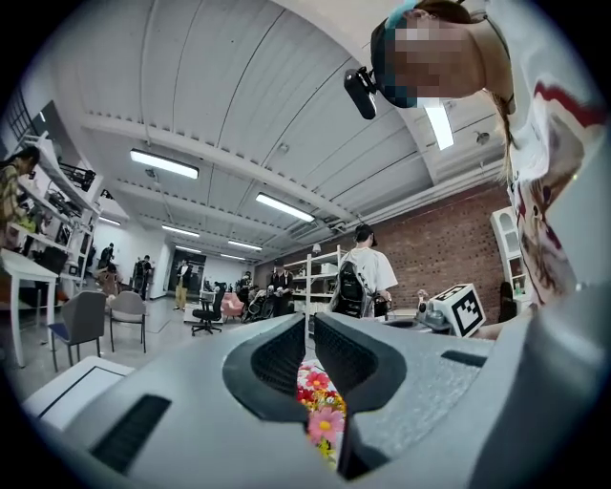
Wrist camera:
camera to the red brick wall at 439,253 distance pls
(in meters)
Close to 1.929 m.
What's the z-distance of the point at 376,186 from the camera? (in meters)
Its depth is about 2.496 m.
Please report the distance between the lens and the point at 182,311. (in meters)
The depth is 3.398 m.
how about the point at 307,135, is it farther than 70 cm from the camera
yes
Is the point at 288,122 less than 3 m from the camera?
yes
